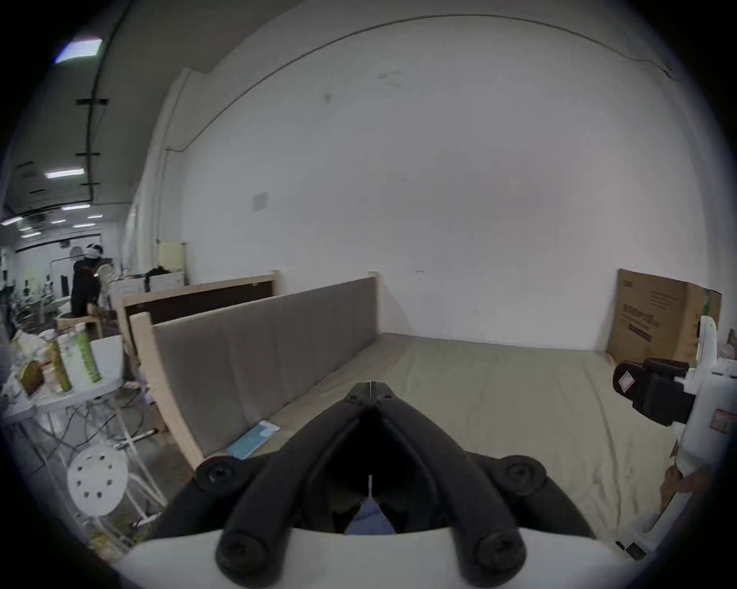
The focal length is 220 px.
* **the spot at x=315, y=158 camera depth:** 138 cm
* **range to the spot at x=260, y=269:** 180 cm
* **proximity winner the spot at x=275, y=349 vs the spot at x=422, y=338:** The spot at x=275, y=349
* **depth of the spot at x=417, y=286:** 125 cm
* **the spot at x=386, y=296 distance from viewpoint:** 134 cm
* **the spot at x=364, y=111 distance from lens:** 117 cm
* **the spot at x=260, y=269 to the spot at x=275, y=349 straight line:** 145 cm
* **dist the spot at x=417, y=286 to the spot at x=315, y=158:** 119 cm
